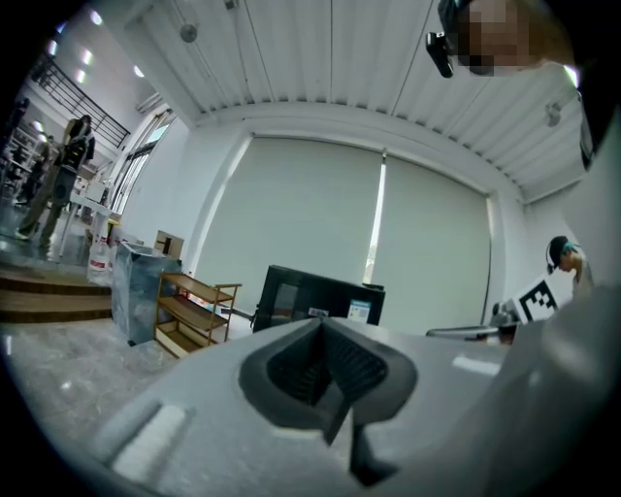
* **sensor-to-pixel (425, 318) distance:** 119 centimeters
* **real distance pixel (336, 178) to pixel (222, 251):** 143 centimeters
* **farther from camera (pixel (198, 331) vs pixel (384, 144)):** Pixel (384, 144)
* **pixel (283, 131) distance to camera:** 155 centimeters
